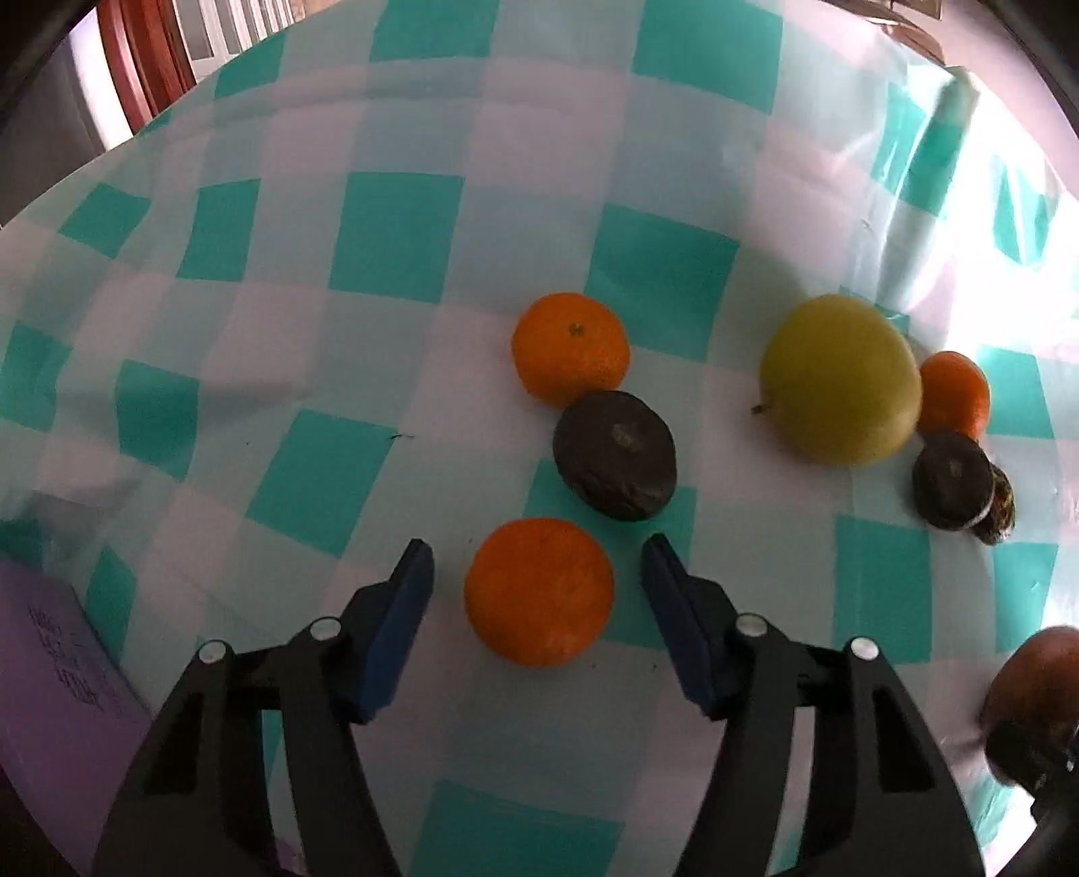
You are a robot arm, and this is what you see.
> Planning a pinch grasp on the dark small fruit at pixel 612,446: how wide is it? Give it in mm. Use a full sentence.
A gripper closing on the dark small fruit at pixel 612,446 needs an opening of about 35 mm.
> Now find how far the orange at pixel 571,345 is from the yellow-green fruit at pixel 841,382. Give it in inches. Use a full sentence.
Measured point to point, the yellow-green fruit at pixel 841,382 and the orange at pixel 571,345 are 3.1 in apart.
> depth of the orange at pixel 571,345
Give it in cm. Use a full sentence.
Along the camera's viewing axis, the orange at pixel 571,345 is 11.1 cm out.
